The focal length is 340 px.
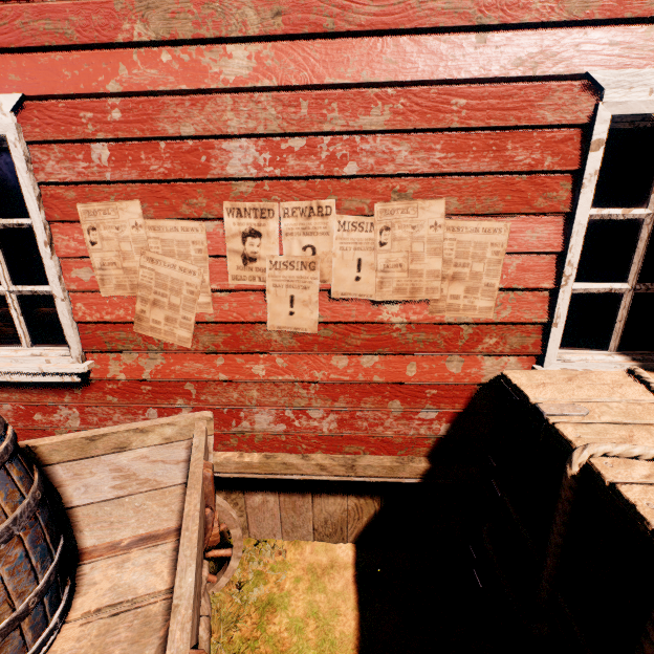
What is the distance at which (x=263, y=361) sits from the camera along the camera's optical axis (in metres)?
2.28

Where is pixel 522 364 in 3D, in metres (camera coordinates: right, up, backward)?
(1.27, -0.24, -2.17)

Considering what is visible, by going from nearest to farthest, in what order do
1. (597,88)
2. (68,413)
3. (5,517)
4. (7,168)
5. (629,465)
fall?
(5,517) → (629,465) → (597,88) → (68,413) → (7,168)

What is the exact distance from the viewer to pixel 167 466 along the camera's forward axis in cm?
192

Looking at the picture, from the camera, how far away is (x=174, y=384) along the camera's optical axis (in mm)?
2381

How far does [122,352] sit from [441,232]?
7.29ft

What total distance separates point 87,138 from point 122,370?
56.6 inches

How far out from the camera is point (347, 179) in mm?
1882

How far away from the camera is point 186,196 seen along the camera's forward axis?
1.96 meters

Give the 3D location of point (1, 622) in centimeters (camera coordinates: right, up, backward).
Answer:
(-117, -106, -120)

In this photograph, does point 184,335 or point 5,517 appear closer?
point 5,517

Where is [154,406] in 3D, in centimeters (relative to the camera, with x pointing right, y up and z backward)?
(-125, -57, -243)

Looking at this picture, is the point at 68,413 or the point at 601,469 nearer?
the point at 601,469

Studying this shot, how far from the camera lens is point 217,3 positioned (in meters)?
1.66

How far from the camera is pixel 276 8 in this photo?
165 cm

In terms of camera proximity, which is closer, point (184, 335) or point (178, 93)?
point (178, 93)

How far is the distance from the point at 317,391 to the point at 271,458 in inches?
24.6

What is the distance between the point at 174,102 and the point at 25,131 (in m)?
0.88

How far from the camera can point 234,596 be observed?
248cm

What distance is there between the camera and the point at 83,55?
5.80 ft

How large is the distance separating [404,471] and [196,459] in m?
1.45

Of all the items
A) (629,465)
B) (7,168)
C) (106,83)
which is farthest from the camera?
(7,168)

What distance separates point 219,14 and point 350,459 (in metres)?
2.71
